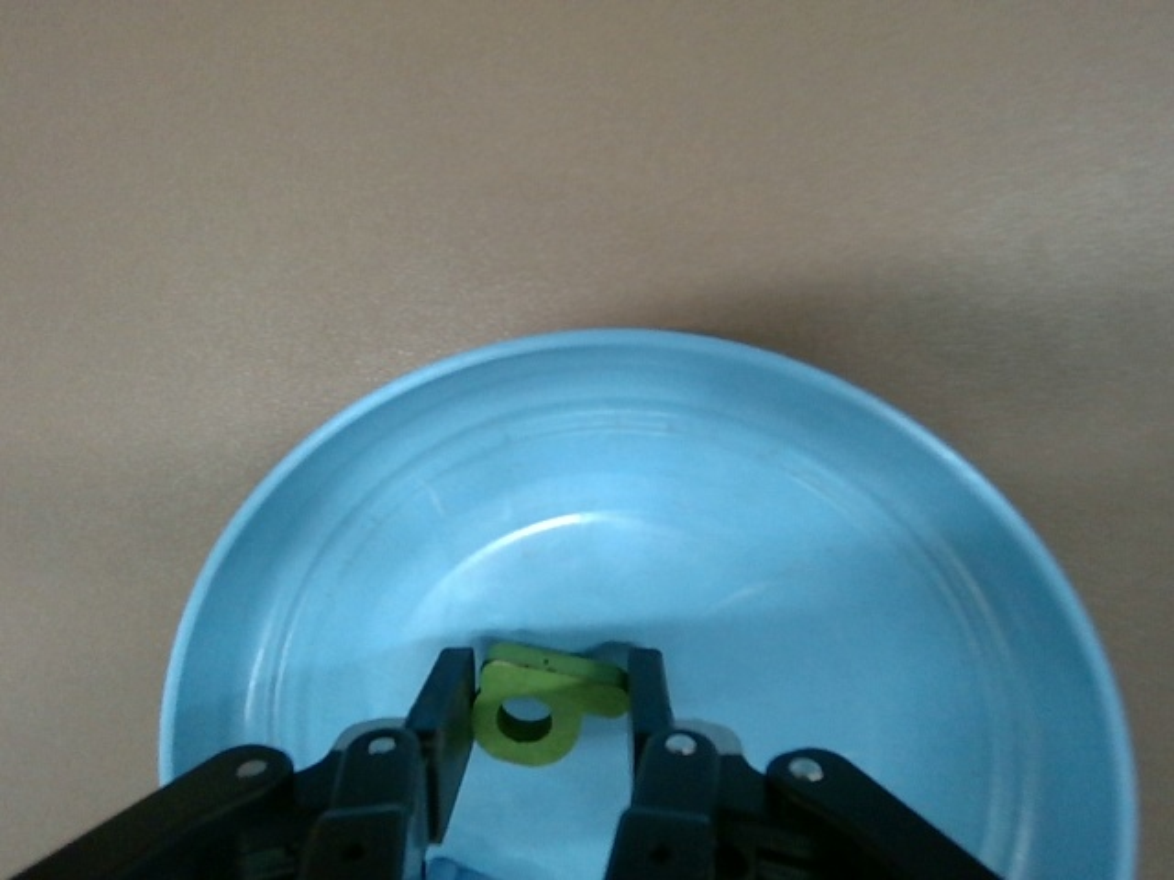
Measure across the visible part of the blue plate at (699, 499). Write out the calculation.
Physical size ≈ 17.0 cm
Edge pixels: (224, 534), (1091, 634)
Size in pixels = √((1091 − 224)² + (634 − 534)²) = 873 px
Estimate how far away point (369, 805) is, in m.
0.096
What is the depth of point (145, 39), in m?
0.164
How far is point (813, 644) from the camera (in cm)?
16.0
